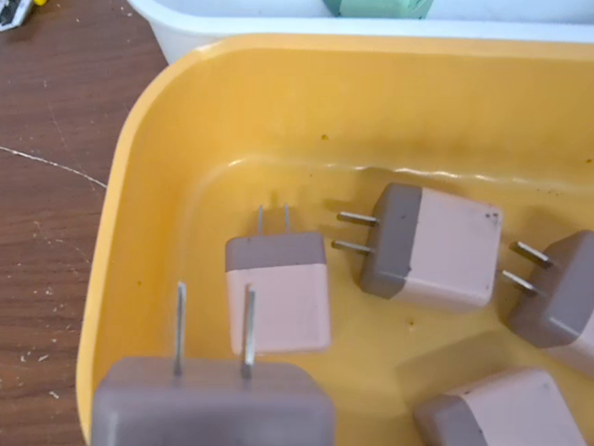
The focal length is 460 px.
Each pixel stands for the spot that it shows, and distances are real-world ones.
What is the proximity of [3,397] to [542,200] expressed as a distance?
270 millimetres

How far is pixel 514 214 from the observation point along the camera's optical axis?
0.783 feet

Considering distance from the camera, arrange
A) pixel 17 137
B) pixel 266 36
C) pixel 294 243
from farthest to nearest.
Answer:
pixel 17 137
pixel 294 243
pixel 266 36

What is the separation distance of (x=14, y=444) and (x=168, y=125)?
161 millimetres

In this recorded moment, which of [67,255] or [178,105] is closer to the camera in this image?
[178,105]

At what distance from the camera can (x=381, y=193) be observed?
23.7 centimetres

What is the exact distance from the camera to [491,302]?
0.672ft

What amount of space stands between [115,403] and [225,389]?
0.020 meters

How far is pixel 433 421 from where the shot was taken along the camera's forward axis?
187 millimetres

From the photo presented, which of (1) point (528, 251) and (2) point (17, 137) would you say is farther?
(2) point (17, 137)

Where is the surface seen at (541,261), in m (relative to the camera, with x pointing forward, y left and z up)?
(0.219, -0.096, -0.017)

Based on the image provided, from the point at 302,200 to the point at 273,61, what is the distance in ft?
0.229

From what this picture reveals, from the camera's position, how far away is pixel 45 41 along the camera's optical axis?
271 millimetres

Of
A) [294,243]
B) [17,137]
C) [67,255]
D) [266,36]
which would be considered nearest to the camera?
[266,36]

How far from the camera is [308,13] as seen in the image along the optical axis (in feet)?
0.912

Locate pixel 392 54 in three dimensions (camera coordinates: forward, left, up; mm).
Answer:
(180, -30, 53)

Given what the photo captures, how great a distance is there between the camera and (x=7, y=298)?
21.4 cm

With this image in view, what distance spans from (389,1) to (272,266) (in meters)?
0.122

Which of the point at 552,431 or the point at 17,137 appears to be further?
the point at 17,137

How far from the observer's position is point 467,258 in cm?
20.6

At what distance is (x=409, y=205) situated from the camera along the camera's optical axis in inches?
8.30

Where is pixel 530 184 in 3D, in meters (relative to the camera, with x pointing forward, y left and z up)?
(0.241, -0.100, 0.013)

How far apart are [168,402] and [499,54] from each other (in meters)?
0.159
